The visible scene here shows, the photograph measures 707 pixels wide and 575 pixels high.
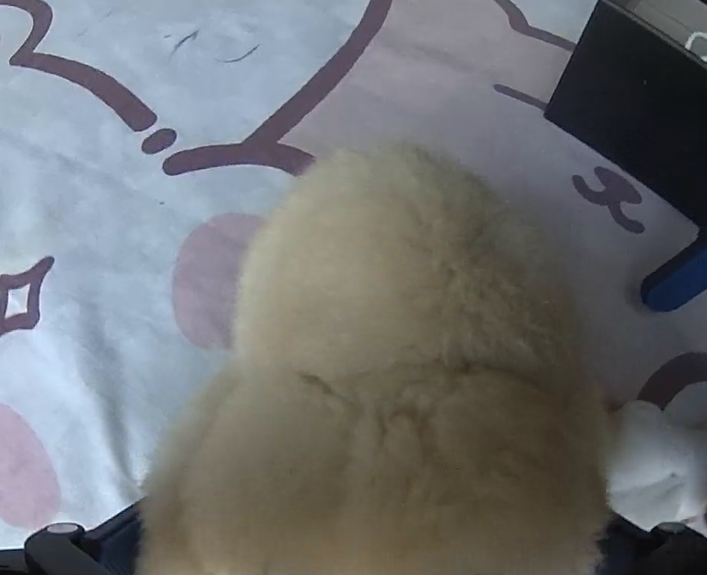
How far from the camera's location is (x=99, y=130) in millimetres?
212

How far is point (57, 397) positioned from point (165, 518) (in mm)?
77

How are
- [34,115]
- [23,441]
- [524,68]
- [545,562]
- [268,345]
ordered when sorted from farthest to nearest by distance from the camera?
[524,68]
[34,115]
[23,441]
[268,345]
[545,562]

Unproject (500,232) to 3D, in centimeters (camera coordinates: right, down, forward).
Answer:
(3.1, -1.2, 11.5)

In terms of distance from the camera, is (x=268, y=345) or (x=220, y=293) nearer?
(x=268, y=345)

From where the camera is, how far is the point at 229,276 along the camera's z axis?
18.3 centimetres

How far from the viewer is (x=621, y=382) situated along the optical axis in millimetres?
178

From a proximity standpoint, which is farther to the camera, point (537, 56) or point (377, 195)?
point (537, 56)

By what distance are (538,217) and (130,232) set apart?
15.1 centimetres

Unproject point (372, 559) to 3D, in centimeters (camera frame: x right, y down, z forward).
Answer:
(0.3, 4.3, 8.2)

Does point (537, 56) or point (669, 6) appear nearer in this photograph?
point (537, 56)

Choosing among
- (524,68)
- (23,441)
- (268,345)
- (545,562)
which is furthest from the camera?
(524,68)

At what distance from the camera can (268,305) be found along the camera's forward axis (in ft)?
0.368

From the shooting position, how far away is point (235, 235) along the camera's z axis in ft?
0.627

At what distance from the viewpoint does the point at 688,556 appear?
0.075 m

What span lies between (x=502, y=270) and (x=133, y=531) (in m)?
0.093

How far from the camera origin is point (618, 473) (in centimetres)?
13.4

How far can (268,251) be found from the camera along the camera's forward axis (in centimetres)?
11.8

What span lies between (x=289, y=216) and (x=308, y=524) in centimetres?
6.3

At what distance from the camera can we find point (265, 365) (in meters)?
0.107

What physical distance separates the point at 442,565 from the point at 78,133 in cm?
21.5

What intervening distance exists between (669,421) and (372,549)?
0.352 ft

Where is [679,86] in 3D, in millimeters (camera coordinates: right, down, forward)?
(125, -83, 184)
